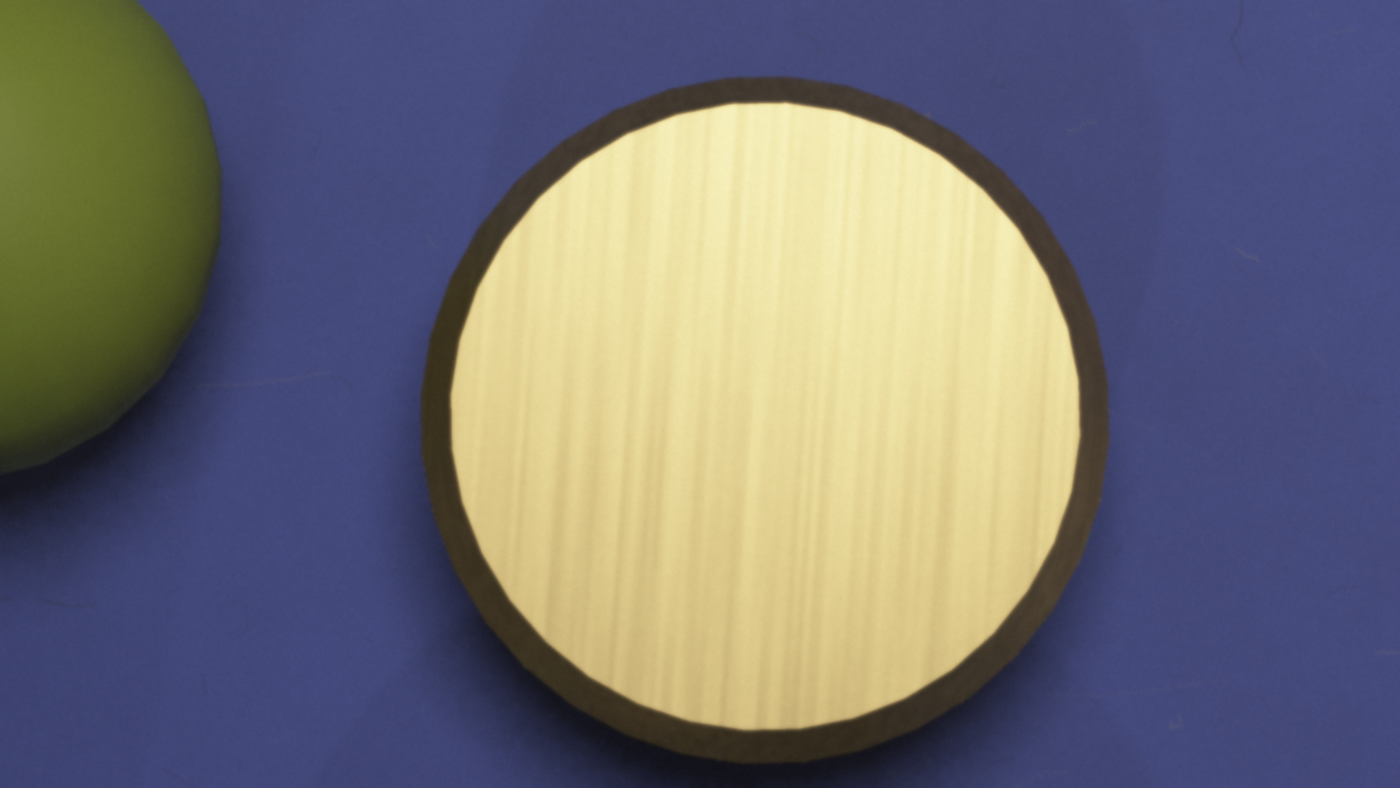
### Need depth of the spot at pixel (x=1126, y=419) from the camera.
63.8 centimeters

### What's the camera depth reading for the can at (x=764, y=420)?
60.3 centimeters

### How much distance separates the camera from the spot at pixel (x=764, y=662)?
60.0 centimeters

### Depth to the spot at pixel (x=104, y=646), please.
63.5 centimeters

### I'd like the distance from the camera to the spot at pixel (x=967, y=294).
60.4 centimeters

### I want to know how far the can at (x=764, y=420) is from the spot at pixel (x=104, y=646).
9.5 centimeters

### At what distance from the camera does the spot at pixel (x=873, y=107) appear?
60.8 centimeters

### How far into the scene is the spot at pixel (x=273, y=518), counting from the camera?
63.7 centimeters

